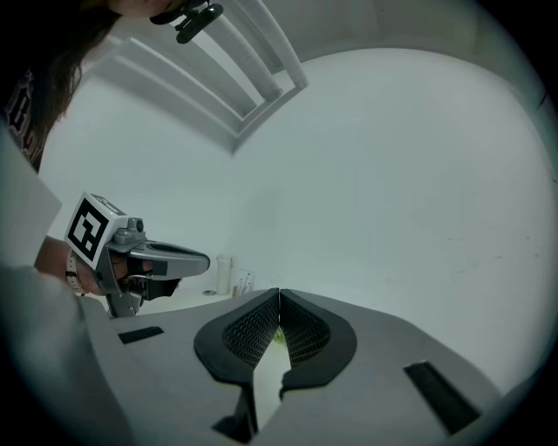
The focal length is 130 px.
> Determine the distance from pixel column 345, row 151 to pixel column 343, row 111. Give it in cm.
24.6
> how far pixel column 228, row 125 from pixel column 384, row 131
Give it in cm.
93.5
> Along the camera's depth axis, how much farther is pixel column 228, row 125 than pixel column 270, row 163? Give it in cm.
15.8
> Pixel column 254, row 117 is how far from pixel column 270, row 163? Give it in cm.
52.9
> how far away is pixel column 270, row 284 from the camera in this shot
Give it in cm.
49.8
